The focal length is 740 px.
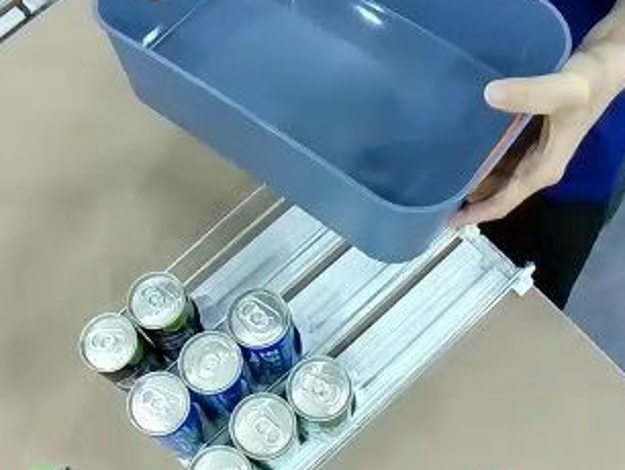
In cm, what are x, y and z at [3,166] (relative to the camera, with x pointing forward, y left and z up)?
(82.1, 36.7, 8.6)

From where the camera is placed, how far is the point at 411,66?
0.55 m

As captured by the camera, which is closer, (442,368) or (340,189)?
(340,189)

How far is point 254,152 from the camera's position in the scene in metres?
0.48

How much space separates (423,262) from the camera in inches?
29.24

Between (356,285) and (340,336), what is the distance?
0.06 m

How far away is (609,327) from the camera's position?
157.1 centimetres

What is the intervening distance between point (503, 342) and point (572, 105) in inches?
13.28

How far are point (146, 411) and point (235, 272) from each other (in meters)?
0.22

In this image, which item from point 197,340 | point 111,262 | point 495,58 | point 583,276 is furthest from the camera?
point 583,276

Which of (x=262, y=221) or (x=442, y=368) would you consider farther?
(x=262, y=221)

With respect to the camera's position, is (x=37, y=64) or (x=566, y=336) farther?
(x=37, y=64)

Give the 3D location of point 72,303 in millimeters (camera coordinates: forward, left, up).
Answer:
(749, 254, -71)

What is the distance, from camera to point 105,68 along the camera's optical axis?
86.7cm

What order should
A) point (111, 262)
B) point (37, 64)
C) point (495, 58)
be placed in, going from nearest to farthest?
point (495, 58)
point (111, 262)
point (37, 64)

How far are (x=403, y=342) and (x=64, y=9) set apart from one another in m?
0.62

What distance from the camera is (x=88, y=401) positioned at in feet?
2.31

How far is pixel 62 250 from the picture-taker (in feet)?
2.54

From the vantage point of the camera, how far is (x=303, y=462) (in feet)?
2.17

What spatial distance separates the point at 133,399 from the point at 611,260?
4.483 feet

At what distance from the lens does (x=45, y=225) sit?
78.6 centimetres

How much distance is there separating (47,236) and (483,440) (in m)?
0.51

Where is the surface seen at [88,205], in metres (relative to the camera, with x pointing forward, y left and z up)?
(0.794, 0.249, 0.035)
